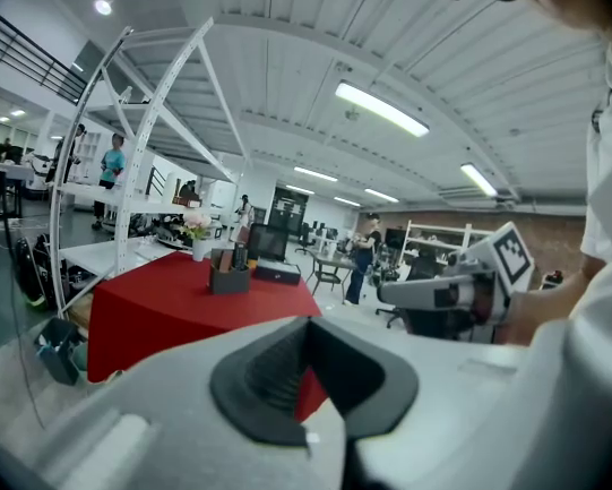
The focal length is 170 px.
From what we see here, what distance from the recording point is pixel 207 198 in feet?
7.434

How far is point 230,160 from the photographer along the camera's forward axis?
488.3 cm

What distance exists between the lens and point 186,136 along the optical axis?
70.9cm

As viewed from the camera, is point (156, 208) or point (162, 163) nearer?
point (156, 208)

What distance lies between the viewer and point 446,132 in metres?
1.745

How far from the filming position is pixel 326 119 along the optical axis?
2397mm

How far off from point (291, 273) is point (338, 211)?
4.595 meters

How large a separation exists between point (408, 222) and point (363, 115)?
12.711 ft

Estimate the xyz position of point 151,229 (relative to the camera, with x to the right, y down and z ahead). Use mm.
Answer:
(-1530, -134, 1332)

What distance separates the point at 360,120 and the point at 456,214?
380.2cm

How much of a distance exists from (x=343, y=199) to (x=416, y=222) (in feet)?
7.922

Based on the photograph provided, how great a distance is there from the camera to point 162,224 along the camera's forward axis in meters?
1.310

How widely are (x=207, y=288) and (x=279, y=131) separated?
3.559m

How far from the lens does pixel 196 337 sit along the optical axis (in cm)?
40.6

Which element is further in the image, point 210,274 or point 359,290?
point 359,290

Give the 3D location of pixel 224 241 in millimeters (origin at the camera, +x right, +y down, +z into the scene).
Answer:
(-1123, -38, 2220)

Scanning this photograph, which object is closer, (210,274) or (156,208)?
(210,274)

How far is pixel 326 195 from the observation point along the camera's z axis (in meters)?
5.032

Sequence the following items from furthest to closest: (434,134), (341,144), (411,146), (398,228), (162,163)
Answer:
1. (398,228)
2. (162,163)
3. (341,144)
4. (411,146)
5. (434,134)

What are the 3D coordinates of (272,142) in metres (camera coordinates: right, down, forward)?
(-0.818, -2.491, 3.671)

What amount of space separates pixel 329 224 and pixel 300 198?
3.953 feet

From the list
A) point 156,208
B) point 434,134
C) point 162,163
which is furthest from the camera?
point 162,163

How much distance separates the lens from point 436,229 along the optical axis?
4.071 m
